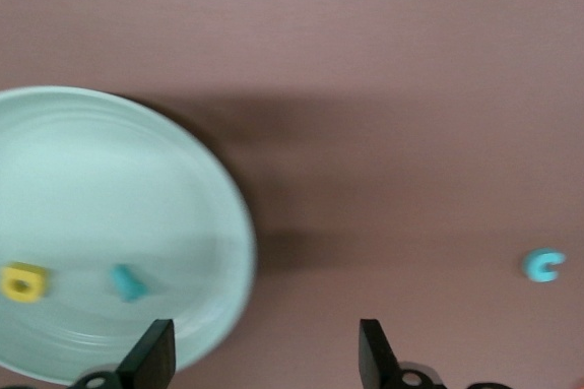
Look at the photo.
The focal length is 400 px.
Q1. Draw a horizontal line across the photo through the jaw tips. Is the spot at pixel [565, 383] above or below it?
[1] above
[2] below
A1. [2] below

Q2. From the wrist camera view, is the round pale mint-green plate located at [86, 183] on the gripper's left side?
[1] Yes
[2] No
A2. [1] Yes

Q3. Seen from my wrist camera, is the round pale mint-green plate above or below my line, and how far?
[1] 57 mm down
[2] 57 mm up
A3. [2] 57 mm up

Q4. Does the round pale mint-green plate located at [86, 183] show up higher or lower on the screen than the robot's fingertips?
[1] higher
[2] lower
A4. [1] higher

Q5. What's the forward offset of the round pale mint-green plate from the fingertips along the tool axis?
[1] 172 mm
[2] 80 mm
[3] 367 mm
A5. [2] 80 mm

